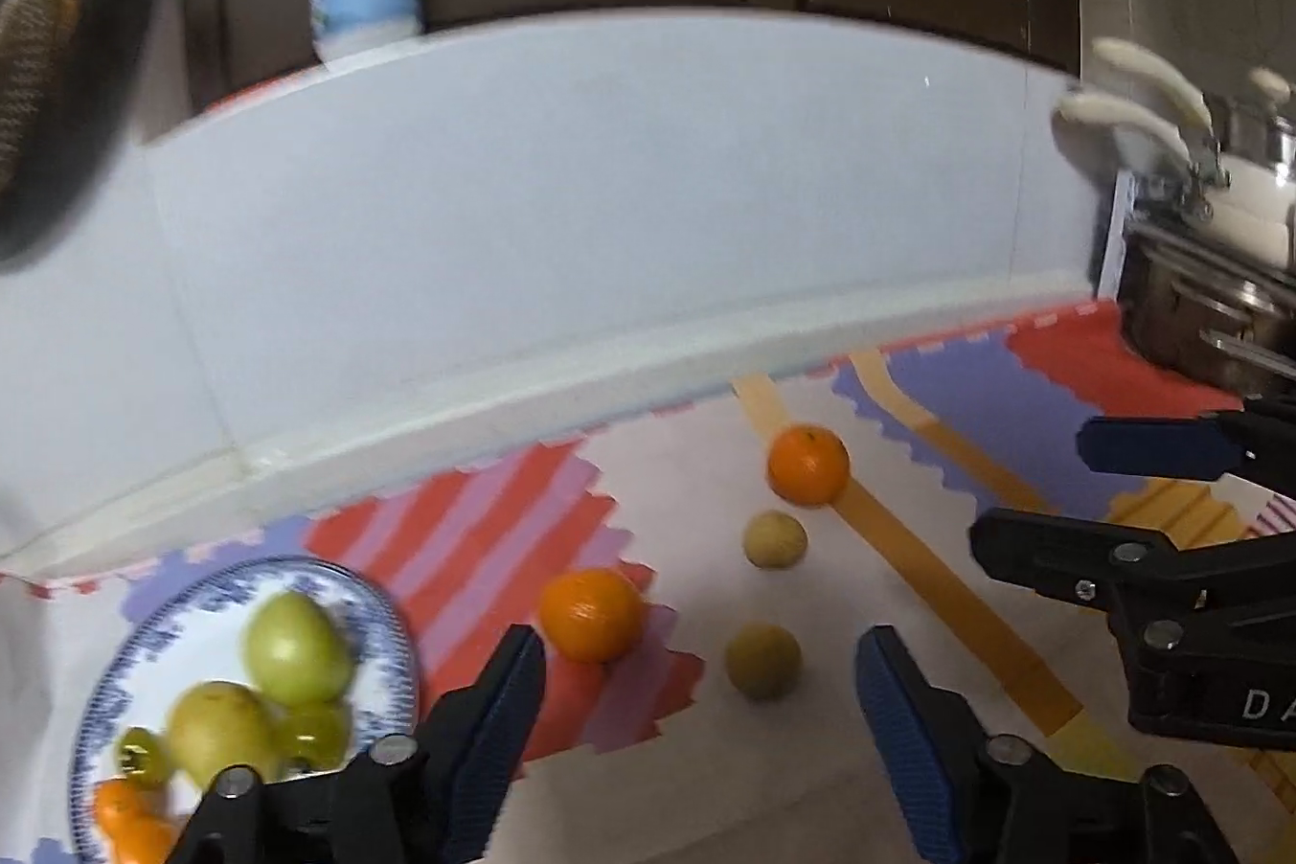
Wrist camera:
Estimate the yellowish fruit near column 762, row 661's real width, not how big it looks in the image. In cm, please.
Roughly 2.8cm.

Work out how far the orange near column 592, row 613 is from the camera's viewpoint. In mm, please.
The orange near column 592, row 613 sits about 204mm away.

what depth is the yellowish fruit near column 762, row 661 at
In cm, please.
The camera is 19.8cm from the yellowish fruit near column 762, row 661.

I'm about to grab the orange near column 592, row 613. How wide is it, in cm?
Something like 3.9cm.

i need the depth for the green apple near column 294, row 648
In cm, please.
Looks like 17.9cm.

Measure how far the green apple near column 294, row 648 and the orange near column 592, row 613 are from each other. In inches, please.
Just about 4.7in.

